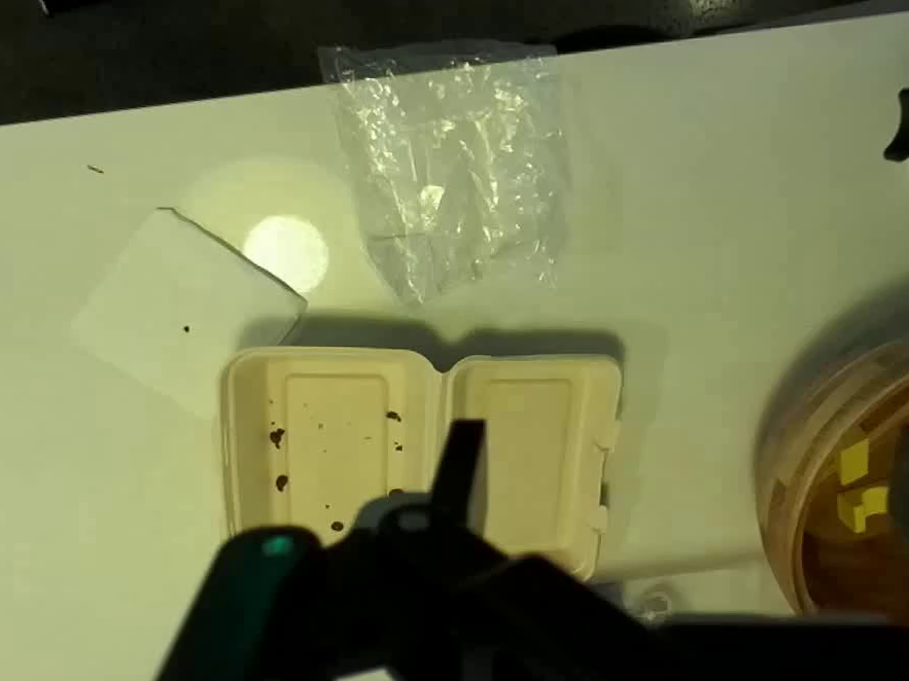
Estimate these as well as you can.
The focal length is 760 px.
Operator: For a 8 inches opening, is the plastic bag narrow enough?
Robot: yep
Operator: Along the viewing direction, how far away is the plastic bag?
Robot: 22.3 inches
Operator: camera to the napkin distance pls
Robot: 22.0 inches
